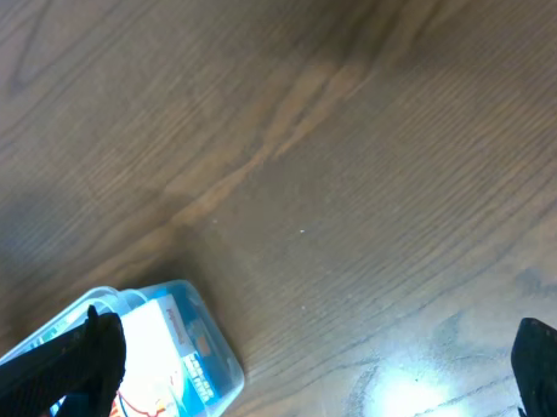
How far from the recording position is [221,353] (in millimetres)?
340

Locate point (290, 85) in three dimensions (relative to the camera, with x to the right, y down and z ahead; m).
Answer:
(0.011, -0.101, 0.322)

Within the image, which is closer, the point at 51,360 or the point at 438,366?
the point at 51,360

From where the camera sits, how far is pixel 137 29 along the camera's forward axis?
0.377m

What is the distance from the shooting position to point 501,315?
0.266 metres

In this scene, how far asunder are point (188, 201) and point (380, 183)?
17.0 cm

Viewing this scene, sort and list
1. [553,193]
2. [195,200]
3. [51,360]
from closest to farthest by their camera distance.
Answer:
[51,360]
[553,193]
[195,200]

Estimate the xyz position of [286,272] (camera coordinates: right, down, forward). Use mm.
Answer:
(8, 53, 327)

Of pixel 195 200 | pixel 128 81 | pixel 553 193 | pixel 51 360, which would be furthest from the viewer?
pixel 128 81

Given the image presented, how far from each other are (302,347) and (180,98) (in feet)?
0.791

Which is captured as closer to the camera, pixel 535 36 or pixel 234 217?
pixel 535 36

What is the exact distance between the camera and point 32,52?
0.426m

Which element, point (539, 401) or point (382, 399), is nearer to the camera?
point (539, 401)

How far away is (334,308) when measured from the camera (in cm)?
31.3

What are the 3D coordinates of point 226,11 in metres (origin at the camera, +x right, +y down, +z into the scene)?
(-0.044, -0.170, 0.342)

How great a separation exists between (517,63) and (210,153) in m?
0.250

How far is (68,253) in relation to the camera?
415 mm

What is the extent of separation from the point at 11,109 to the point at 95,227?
0.537 ft

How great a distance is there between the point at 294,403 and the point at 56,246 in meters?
0.282

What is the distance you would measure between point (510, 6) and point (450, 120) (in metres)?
0.088

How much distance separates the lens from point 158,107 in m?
0.370

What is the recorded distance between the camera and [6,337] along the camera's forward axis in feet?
1.475

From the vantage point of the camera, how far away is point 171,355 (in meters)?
0.309
